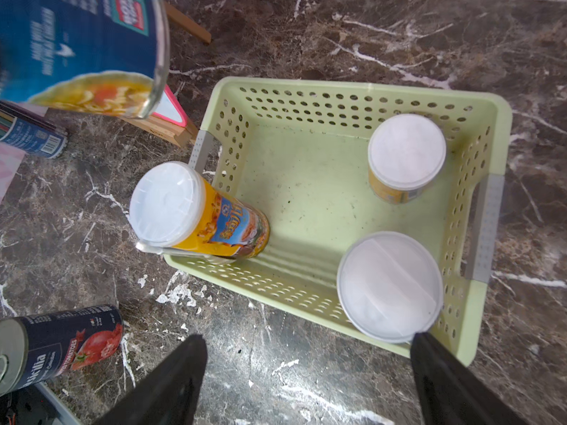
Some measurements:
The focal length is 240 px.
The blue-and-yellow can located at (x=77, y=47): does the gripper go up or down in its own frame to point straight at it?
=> up
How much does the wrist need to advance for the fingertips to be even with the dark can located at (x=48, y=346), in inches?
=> 4.5 in
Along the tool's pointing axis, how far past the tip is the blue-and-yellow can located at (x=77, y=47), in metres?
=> 0.065 m
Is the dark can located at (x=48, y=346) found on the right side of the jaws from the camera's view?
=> no
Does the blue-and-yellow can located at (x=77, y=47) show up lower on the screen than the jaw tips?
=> no
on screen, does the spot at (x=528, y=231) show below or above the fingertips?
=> above
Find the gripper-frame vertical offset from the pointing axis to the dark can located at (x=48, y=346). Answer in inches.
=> down: 6.3 in
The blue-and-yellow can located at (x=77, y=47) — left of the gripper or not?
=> yes
